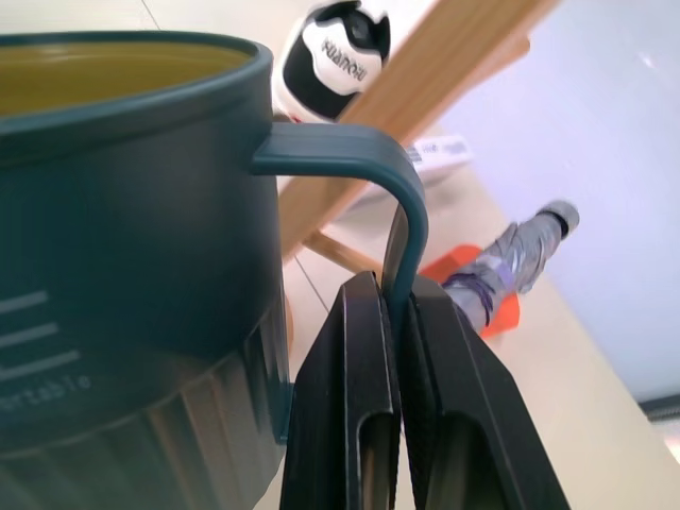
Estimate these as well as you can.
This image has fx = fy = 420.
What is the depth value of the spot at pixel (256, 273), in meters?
0.09m.
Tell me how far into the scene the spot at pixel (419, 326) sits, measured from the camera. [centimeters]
7cm.
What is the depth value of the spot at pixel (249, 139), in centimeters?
7cm.
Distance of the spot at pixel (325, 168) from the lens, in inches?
3in.
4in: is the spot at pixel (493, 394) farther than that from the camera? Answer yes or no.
No.
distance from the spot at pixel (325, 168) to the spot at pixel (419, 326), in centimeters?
3cm.
